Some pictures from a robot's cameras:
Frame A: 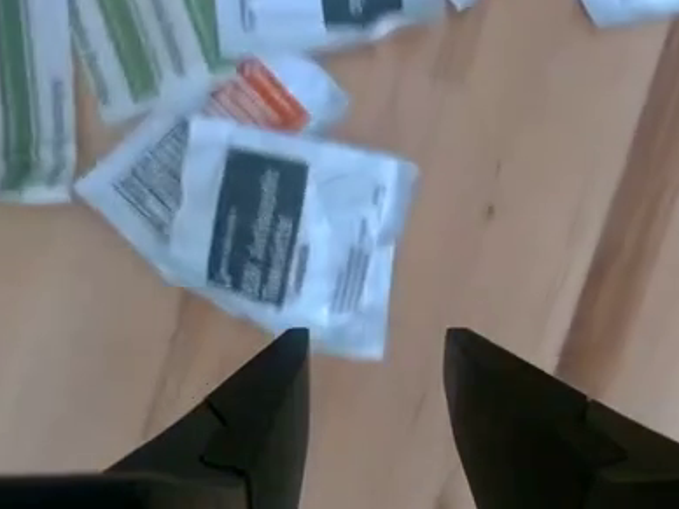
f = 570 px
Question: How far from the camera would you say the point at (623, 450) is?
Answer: about 2.4 inches

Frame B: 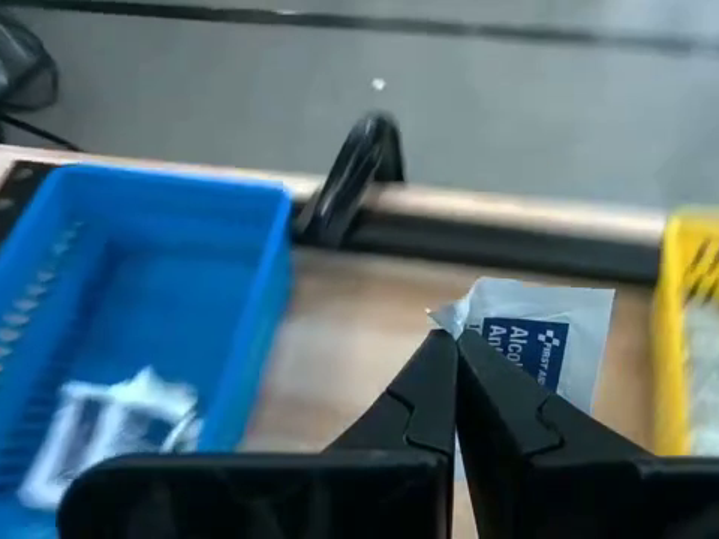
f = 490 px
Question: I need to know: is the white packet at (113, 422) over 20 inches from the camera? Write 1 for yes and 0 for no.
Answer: 0

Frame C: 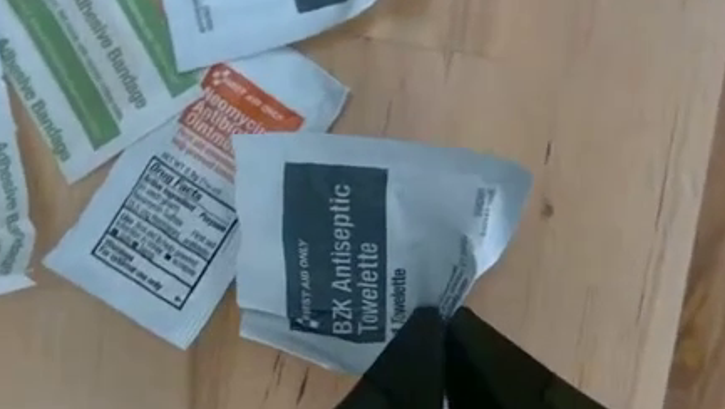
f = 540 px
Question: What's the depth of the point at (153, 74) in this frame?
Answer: about 4.0 inches

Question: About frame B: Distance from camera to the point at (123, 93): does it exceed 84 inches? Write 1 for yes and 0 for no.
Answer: 0

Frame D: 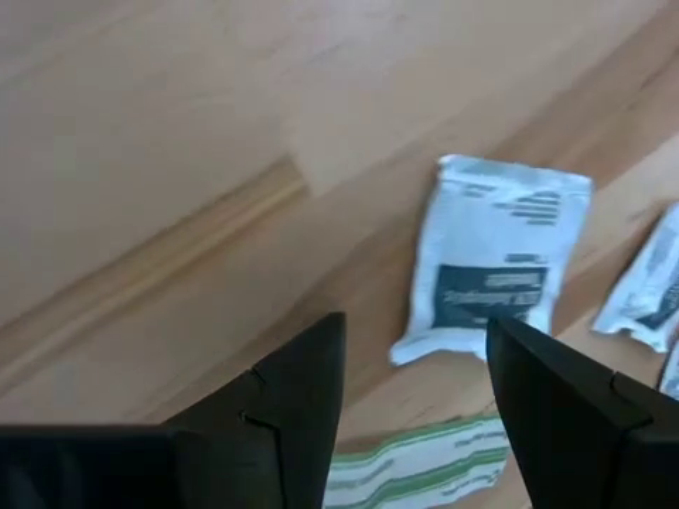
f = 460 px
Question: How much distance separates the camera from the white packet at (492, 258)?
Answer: about 4.2 inches

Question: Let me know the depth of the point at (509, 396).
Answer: about 3.4 inches

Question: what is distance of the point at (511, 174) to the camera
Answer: about 3.9 inches

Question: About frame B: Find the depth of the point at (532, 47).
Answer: about 41.8 inches

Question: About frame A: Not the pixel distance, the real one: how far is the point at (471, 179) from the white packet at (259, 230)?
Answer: about 2.2 inches

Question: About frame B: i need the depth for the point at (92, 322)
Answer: about 9.6 inches

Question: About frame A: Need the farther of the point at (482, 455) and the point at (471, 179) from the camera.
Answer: the point at (471, 179)

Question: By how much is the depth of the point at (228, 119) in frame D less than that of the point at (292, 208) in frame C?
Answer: 1.1 inches

